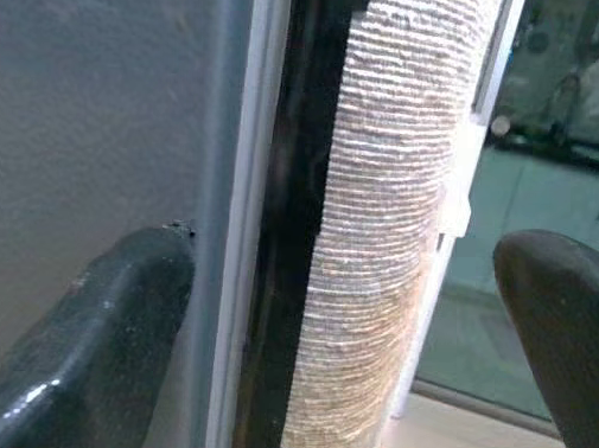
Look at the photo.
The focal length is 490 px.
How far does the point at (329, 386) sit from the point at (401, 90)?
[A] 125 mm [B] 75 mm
[B] 75 mm
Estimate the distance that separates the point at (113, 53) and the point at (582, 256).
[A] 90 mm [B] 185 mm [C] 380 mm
[A] 90 mm
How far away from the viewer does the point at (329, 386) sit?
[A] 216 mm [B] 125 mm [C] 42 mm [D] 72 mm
[B] 125 mm
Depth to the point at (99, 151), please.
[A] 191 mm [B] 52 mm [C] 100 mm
[C] 100 mm
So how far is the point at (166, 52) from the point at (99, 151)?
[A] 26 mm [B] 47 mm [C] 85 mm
[A] 26 mm
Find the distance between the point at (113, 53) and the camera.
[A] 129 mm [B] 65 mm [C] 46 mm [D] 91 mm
[D] 91 mm
